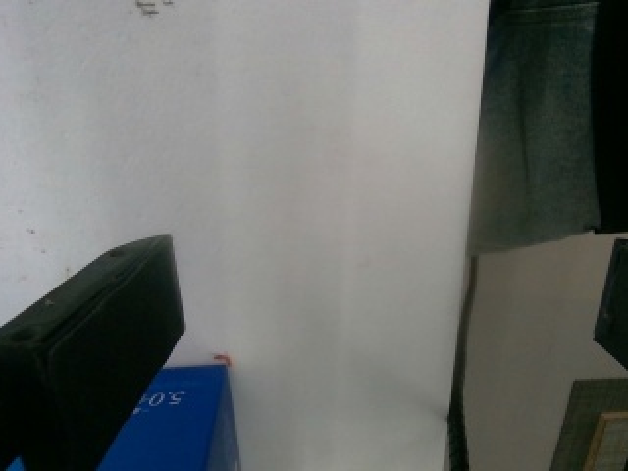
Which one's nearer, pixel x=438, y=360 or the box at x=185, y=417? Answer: Pretty sure it's the box at x=185, y=417.
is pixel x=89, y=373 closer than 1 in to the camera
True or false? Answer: False
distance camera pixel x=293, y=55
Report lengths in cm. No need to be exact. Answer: 21 cm or so.
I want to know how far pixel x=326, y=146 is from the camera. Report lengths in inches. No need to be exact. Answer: The depth is 9 in.
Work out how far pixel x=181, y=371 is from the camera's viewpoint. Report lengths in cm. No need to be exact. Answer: Pixel x=181, y=371 sits about 25 cm away.
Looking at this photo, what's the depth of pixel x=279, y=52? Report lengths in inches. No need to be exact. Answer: About 8 in.
